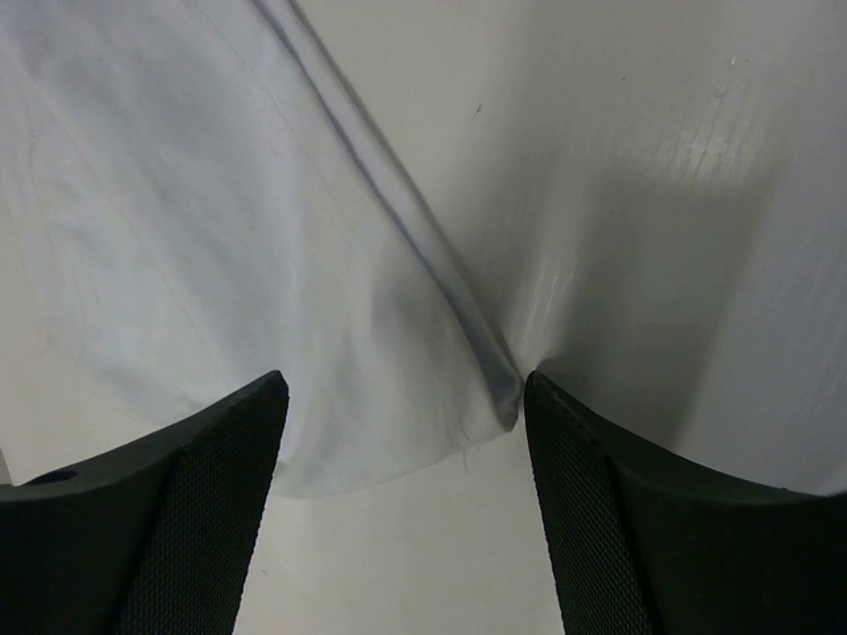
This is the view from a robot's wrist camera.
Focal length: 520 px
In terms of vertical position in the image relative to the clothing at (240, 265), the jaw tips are further down.
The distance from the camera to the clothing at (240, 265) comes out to 8.2 inches.
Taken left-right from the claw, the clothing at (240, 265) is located 2.7 inches to the left.
